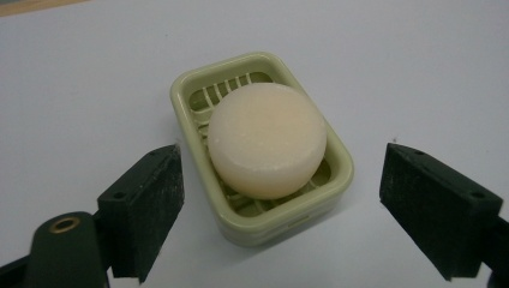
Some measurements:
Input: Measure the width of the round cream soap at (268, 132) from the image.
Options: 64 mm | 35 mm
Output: 64 mm
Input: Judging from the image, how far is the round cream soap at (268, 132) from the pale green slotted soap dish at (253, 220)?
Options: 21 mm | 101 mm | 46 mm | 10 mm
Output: 46 mm
